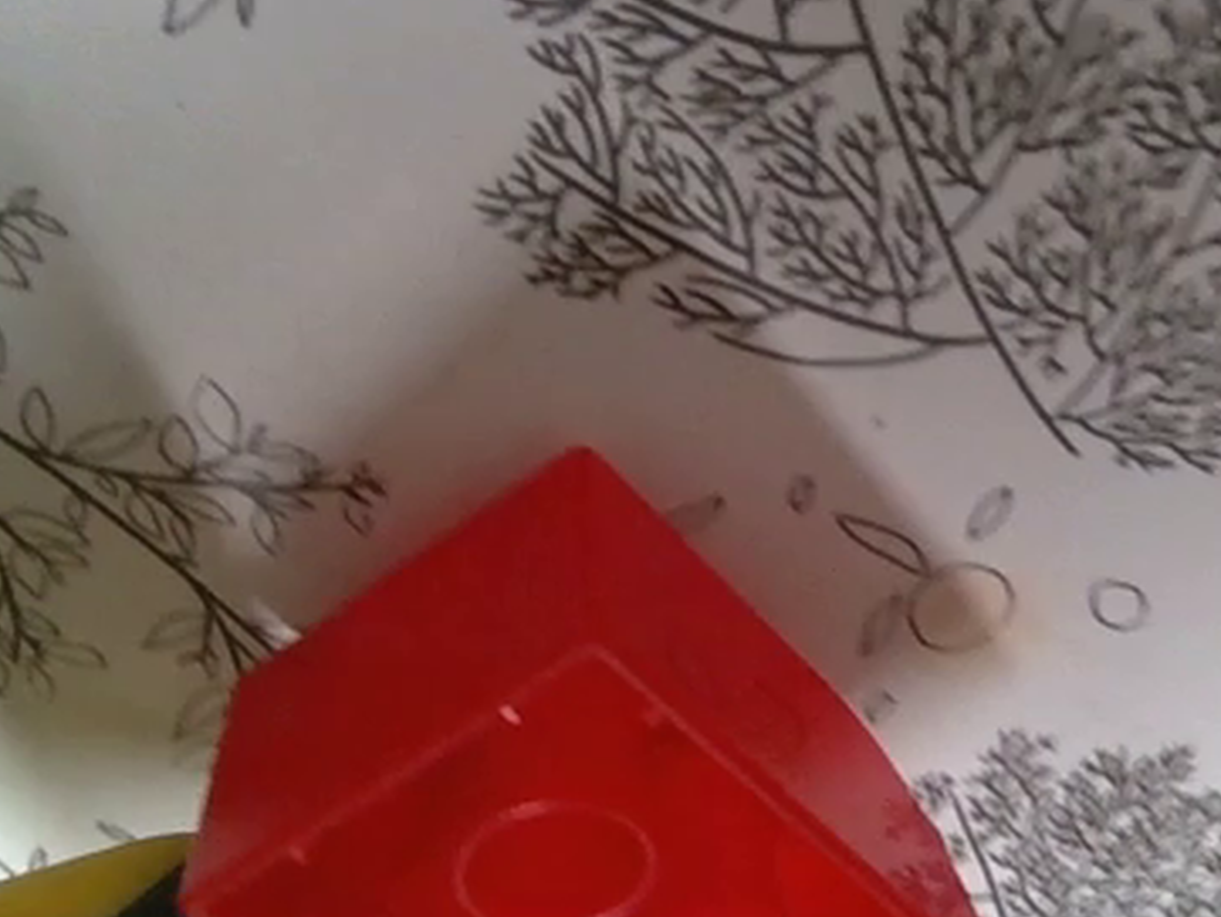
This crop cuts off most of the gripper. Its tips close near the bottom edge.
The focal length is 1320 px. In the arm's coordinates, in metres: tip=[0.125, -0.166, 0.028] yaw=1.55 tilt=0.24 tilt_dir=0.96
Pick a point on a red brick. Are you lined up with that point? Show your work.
Red brick: at (586, 864)
Spot straight below the gripper: (818, 890)
Offset right in the picture ≈ -0.015 m
Offset up in the picture ≈ 0.012 m
Picture right, in the arm's axes = (cos(yaw), sin(yaw)) = (cos(1.55), sin(1.55)) = (0.021, 1.000)
Picture up, in the arm's axes = (-sin(yaw), cos(yaw)) = (-1.000, 0.021)
Move = offset right · picture right + offset up · picture up = -0.015 · (0.021, 1.000) + 0.012 · (-1.000, 0.021) = (-0.012, -0.015) m
Target = tip + move = (0.125, -0.166) + (-0.012, -0.015) = (0.113, -0.181) m
Distance to move = √((-0.012)² + (-0.015)²) = 0.019 m
Lined up (within 0.02 m)? 0.019 < 0.02, so yes
